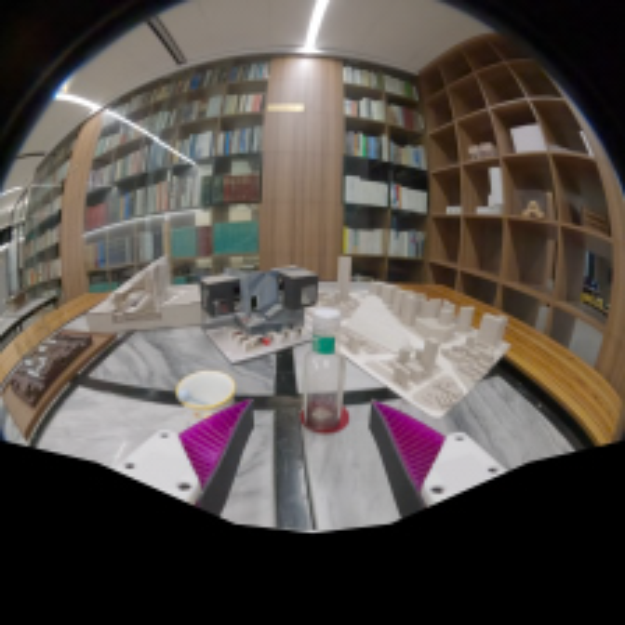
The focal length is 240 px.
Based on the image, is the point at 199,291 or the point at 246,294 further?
the point at 199,291

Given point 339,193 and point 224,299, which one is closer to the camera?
point 224,299

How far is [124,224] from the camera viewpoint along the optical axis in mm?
1851

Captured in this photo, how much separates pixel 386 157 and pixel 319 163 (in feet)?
2.245

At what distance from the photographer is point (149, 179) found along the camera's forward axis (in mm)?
1731

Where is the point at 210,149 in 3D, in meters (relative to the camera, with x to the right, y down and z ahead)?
(-0.961, -1.526, 1.758)

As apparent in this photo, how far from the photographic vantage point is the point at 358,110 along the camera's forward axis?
5.811 ft

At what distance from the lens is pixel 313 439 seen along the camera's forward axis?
0.368 metres

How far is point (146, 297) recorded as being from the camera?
75.2cm

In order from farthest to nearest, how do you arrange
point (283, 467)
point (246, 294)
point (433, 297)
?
point (433, 297), point (246, 294), point (283, 467)

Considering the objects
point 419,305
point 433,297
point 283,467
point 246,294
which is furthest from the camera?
point 433,297

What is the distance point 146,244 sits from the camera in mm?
1965

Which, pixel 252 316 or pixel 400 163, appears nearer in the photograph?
pixel 252 316

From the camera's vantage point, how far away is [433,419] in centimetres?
39.3

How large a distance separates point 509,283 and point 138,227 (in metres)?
3.293

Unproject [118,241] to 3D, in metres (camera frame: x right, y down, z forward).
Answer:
(-2.088, -0.755, 1.893)

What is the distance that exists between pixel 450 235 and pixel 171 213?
2.891 metres

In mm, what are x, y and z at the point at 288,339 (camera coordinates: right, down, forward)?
(-70, 79, 706)

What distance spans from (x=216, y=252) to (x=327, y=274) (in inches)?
42.14

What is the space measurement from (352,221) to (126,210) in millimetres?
2463

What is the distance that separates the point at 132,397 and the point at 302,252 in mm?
1952

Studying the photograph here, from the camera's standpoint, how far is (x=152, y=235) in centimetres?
195.2

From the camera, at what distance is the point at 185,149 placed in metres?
1.714
